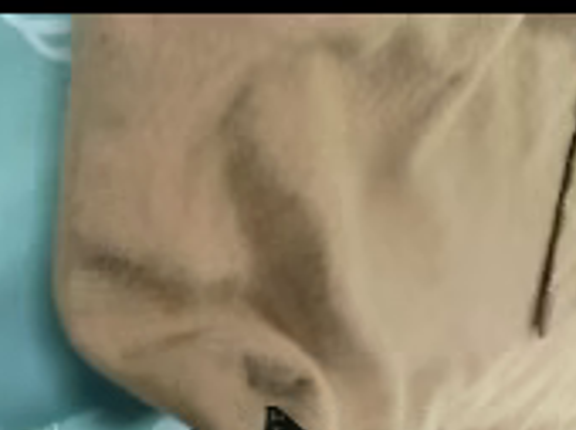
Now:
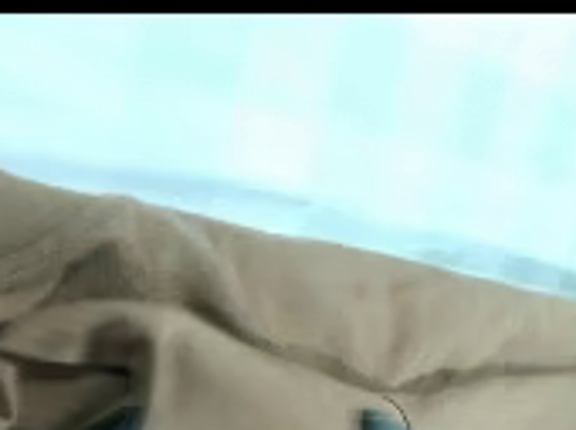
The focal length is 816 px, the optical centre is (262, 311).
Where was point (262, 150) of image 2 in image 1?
out of view
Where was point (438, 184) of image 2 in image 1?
out of view
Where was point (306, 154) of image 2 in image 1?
out of view
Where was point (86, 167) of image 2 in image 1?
out of view
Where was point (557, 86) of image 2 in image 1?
out of view
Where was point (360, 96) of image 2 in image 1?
out of view
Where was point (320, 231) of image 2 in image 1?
out of view
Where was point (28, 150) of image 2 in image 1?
out of view
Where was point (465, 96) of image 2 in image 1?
out of view
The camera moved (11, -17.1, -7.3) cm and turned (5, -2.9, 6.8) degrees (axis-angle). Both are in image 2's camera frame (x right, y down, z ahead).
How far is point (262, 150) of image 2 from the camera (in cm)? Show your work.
In image 1: out of view, so can't triangulate
Depth ≈ 25.6 cm
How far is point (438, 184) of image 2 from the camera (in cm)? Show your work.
In image 1: out of view, so can't triangulate
Depth ≈ 33.2 cm
